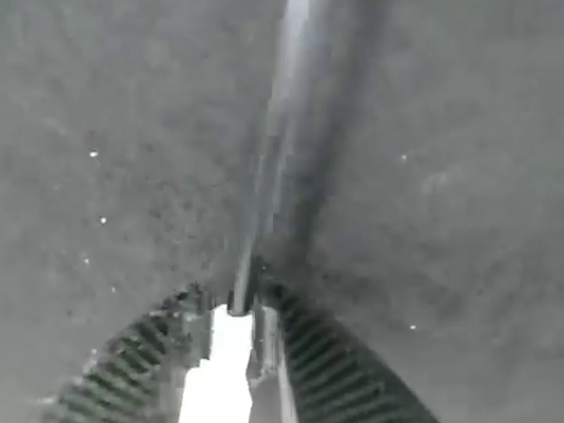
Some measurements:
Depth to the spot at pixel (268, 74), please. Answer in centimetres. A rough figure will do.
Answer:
11 centimetres
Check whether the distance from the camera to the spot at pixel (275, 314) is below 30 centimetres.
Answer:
yep
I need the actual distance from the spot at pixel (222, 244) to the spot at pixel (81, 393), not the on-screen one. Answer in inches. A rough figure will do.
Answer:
2 inches
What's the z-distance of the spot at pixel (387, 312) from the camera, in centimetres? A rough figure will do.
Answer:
15 centimetres
